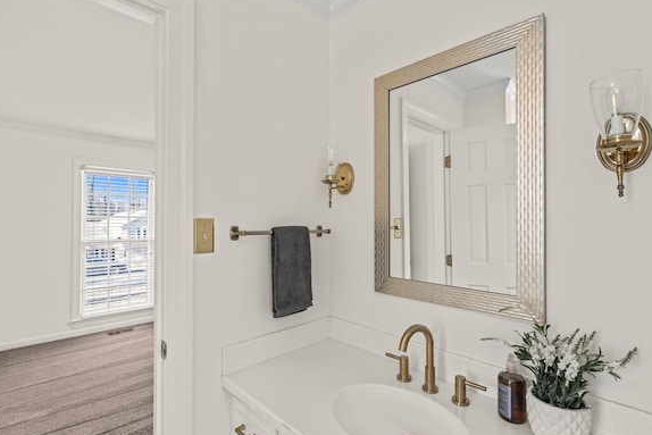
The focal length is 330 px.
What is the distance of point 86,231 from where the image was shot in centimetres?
401

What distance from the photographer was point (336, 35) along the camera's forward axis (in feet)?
5.53

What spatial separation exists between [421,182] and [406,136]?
8.4 inches

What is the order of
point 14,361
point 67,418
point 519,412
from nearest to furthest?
point 519,412 → point 67,418 → point 14,361

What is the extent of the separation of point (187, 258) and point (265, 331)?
480 mm

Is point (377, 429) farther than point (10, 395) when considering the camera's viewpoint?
No

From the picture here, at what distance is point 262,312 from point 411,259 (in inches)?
26.4

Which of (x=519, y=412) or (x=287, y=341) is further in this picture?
(x=287, y=341)

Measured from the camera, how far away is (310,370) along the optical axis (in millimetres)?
1289

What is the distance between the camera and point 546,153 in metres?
1.01

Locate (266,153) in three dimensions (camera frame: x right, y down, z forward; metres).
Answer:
(-0.26, -0.28, 1.42)

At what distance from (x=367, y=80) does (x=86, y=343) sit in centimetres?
422

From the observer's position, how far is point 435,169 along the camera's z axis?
1.30m

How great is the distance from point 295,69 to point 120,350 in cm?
359

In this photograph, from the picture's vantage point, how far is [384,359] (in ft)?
4.61

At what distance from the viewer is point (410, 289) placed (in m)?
1.35

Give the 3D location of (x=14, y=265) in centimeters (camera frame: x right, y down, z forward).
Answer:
(-338, 52, 349)

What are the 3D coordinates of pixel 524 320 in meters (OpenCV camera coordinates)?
(0.63, 0.33, 1.05)

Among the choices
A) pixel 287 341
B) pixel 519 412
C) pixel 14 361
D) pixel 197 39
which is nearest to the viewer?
pixel 519 412

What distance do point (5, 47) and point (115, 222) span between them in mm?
2645

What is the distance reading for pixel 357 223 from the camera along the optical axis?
5.16 ft

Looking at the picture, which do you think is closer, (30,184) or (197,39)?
(197,39)

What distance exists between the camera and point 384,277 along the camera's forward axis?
1440mm
